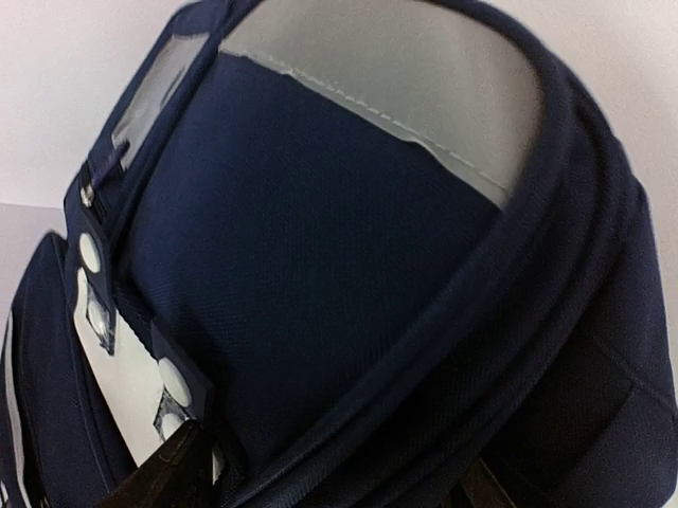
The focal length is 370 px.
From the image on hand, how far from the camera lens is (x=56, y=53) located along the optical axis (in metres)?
0.326

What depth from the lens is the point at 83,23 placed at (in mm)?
305

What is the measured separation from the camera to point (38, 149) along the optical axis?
47.4 centimetres

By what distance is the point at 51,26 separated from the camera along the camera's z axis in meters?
0.288

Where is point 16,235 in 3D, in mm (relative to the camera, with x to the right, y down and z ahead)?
(-656, -40, 564)

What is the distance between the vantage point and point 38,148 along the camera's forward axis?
47.2 centimetres

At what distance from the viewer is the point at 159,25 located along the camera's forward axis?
0.349 meters

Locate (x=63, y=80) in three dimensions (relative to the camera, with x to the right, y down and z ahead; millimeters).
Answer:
(-371, -241, 371)

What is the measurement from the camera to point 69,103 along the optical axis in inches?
16.25

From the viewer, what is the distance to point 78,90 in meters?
0.397

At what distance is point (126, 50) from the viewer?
36.7 cm

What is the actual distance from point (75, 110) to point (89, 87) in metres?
0.057

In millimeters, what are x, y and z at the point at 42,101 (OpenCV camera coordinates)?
(-423, -226, 386)
